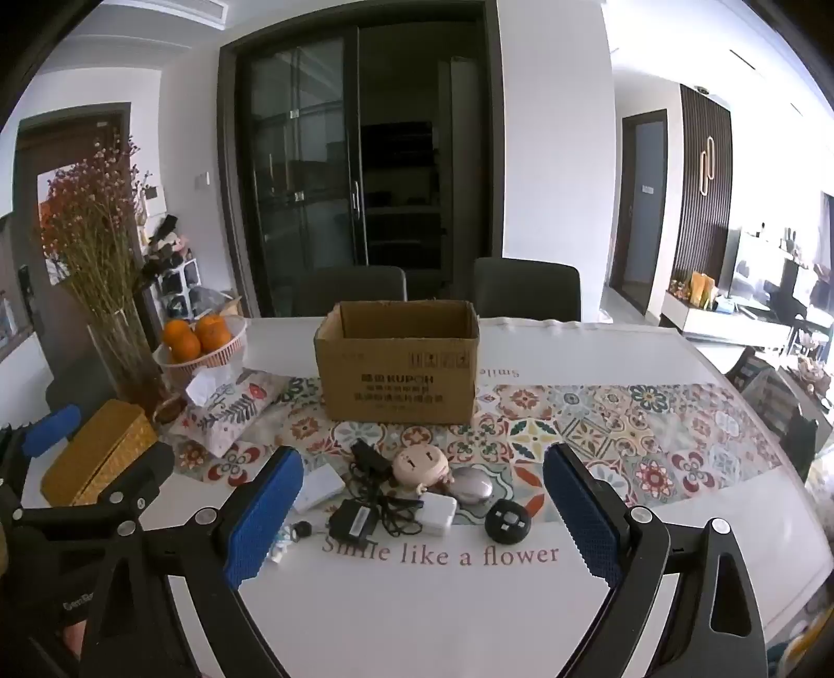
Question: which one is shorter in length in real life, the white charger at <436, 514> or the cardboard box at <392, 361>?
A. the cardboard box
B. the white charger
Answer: B.

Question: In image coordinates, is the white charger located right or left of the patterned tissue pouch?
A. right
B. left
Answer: A.

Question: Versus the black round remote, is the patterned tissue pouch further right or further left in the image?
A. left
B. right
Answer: A.

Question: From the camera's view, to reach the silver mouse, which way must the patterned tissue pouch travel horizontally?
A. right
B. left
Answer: A.

